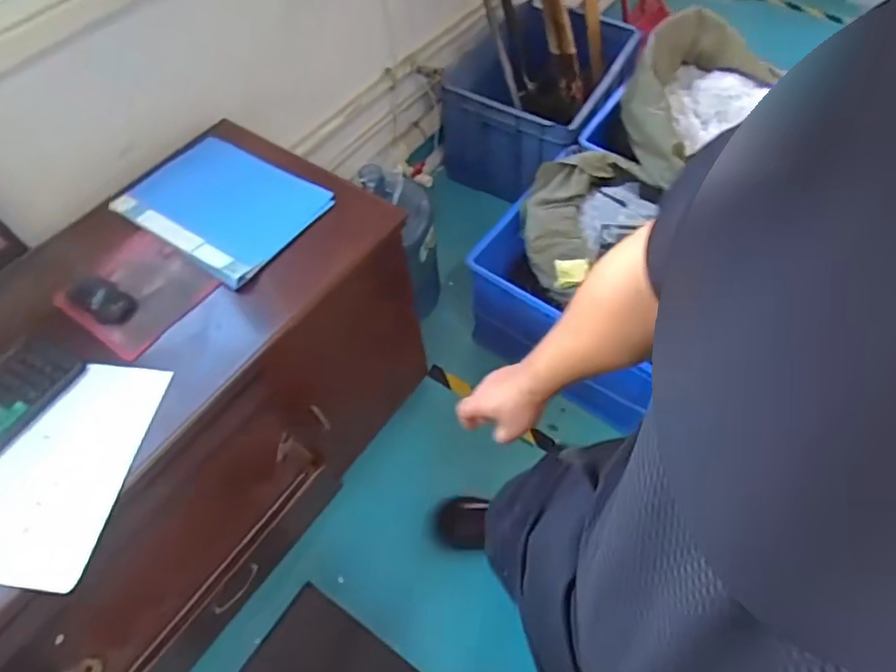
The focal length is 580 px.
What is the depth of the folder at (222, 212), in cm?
101.3
